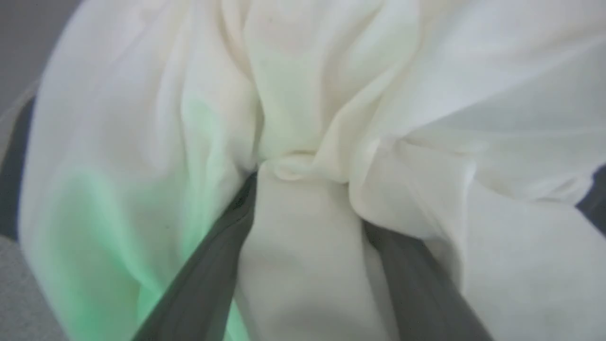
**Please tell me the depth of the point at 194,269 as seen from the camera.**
Maybe 63 millimeters.

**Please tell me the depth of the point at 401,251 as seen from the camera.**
Maybe 71 millimeters.

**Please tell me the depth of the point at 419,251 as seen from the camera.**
Maybe 69 millimeters.

